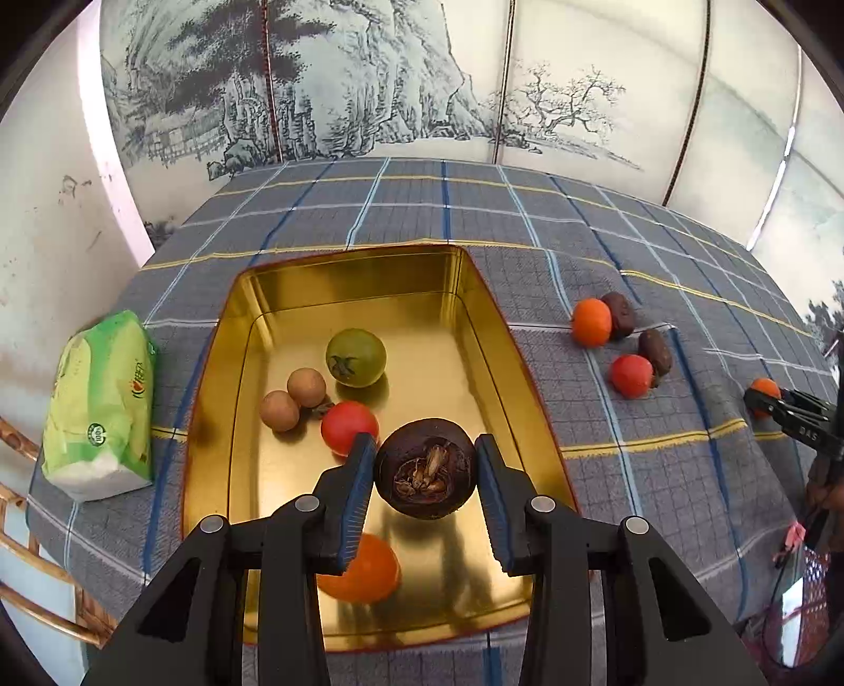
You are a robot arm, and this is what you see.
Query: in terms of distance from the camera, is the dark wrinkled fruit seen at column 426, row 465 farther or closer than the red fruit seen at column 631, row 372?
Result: Closer.
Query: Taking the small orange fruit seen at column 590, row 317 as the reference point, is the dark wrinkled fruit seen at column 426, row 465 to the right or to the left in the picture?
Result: Left.
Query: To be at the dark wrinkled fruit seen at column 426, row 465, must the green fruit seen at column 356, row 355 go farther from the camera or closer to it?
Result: Closer.
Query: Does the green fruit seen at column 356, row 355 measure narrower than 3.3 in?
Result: Yes.
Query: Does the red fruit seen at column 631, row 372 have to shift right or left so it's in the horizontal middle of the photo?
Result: Left.
